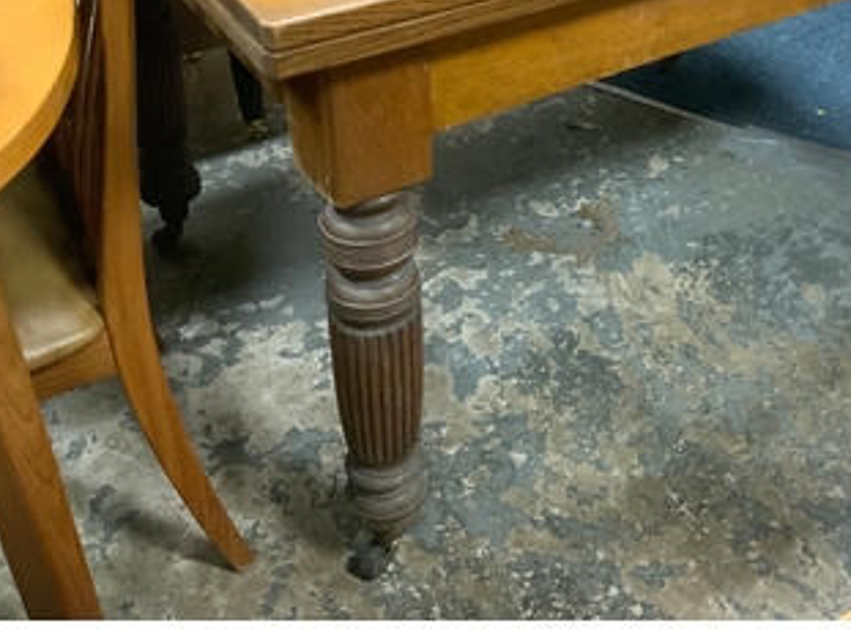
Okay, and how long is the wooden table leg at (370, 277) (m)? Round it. 0.6 m
